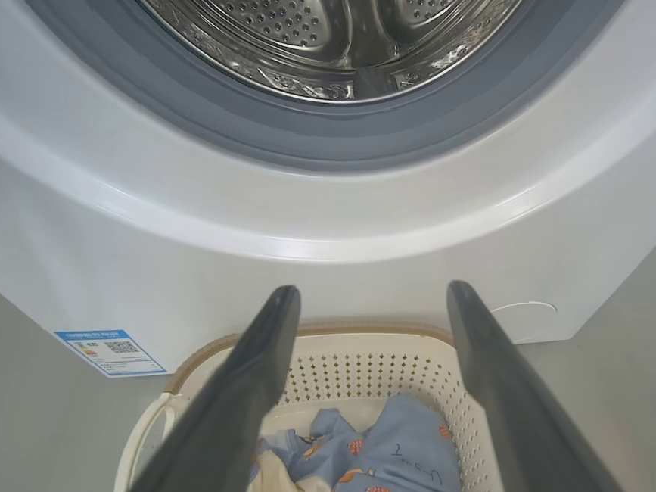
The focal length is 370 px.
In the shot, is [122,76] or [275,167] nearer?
[122,76]

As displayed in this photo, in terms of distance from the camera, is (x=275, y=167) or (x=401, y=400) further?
(x=401, y=400)

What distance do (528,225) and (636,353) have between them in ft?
1.046

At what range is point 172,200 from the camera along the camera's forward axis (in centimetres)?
29.6

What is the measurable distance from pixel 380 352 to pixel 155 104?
0.987 feet

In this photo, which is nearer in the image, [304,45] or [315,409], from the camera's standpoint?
[315,409]

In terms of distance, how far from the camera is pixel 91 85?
0.230 m

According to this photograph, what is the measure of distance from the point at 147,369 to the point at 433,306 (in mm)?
331

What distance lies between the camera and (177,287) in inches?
13.62

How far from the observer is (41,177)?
0.258 meters

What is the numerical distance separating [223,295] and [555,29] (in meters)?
0.329

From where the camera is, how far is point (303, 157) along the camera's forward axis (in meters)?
0.271

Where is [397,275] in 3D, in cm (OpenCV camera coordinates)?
(6.3, 2.7, 34.1)

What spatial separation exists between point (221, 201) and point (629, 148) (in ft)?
0.998

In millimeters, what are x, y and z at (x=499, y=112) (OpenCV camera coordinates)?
(115, -91, 237)

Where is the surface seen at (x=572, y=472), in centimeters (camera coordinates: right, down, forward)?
(3.7, 3.5, 5.3)

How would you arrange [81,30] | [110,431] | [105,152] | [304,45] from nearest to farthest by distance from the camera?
[81,30], [105,152], [110,431], [304,45]

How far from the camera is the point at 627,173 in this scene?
0.827ft

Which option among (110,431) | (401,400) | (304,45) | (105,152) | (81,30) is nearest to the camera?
(81,30)

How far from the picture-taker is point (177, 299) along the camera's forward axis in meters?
0.358

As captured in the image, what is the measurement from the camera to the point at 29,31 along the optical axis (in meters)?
0.206

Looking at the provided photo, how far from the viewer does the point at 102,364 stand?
1.466 feet

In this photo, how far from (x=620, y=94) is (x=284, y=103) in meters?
0.247
